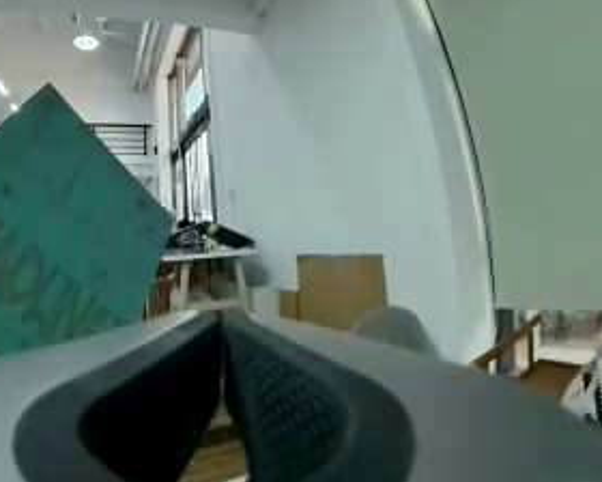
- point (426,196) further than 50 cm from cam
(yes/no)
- yes
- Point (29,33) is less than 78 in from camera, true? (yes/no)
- no
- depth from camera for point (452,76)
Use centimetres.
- 121.0 cm
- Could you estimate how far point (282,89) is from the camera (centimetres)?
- 191.8 cm
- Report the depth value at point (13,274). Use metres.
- 0.149 m
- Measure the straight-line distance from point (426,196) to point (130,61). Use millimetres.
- 6959 mm
